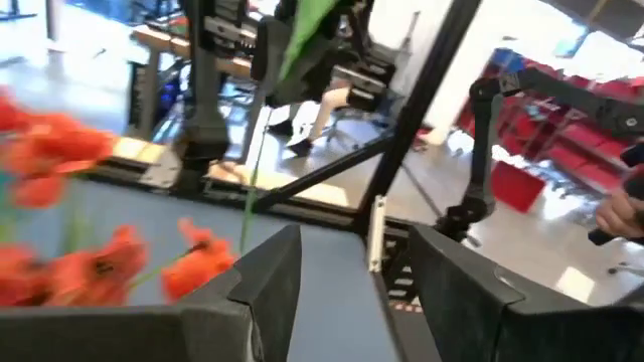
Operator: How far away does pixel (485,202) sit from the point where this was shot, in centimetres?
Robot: 71.7 cm
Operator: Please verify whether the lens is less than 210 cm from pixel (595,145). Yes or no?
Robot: No
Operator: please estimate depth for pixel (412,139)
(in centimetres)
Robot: 62.9 cm
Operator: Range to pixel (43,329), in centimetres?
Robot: 3.6 cm
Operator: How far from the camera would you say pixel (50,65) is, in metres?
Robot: 2.794 m
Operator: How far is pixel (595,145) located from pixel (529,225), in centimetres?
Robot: 145.0 cm
